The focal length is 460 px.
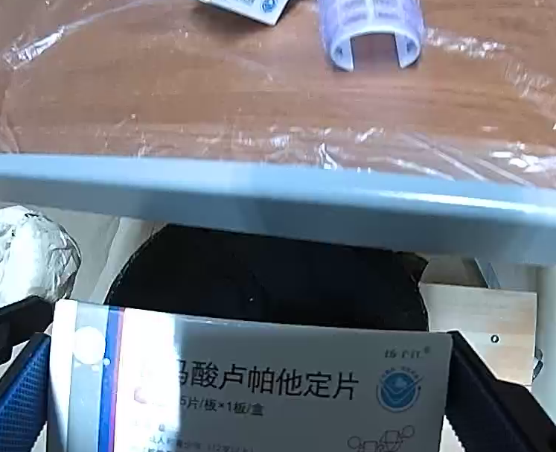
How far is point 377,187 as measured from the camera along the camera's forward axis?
5.59 inches

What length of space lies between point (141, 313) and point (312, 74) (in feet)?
0.454

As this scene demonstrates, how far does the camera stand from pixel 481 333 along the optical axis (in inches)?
18.68

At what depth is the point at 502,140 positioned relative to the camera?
6.26 inches

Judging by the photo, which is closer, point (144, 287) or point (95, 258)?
point (144, 287)

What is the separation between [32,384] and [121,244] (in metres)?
1.021

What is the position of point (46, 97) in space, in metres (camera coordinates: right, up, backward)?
(-0.138, 0.076, -0.241)

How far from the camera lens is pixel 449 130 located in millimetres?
166

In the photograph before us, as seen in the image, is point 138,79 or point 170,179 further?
point 138,79

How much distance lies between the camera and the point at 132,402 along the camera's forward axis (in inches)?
3.70

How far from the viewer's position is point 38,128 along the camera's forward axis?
0.231 meters

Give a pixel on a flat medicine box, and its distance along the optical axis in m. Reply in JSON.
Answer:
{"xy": [246, 423], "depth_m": 0.093}

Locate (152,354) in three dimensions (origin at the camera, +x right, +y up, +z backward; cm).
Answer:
(-2.7, -2.9, -9.6)

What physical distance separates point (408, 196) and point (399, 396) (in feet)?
0.216

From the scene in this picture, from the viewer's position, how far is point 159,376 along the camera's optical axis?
0.095 metres

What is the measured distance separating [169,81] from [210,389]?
0.551 ft

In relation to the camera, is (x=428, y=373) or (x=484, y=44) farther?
(x=484, y=44)

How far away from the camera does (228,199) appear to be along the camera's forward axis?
0.162 meters
